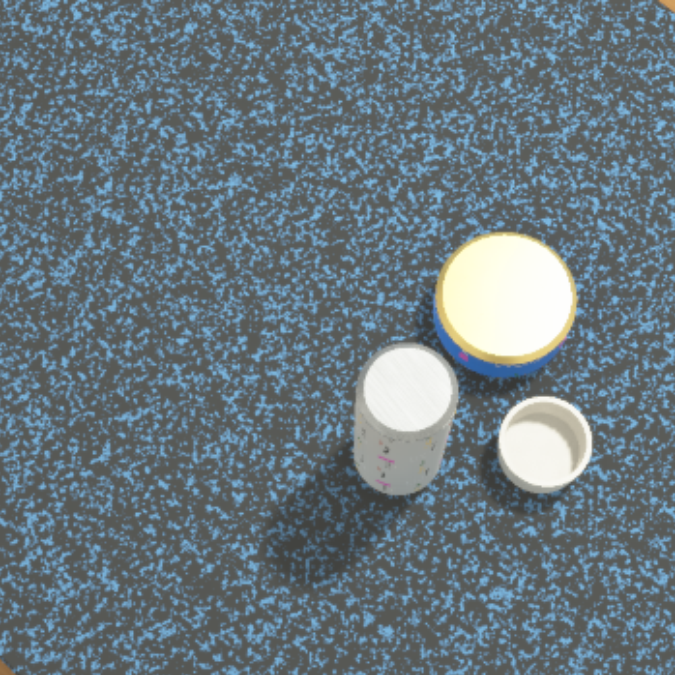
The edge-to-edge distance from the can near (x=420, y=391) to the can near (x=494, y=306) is 4.1cm.
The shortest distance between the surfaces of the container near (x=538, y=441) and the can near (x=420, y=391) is 3.2cm.
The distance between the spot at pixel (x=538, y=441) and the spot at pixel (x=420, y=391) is 14.9cm.
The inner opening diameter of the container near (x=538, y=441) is 4.8cm.
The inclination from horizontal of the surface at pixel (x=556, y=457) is 0°.
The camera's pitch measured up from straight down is 19°.
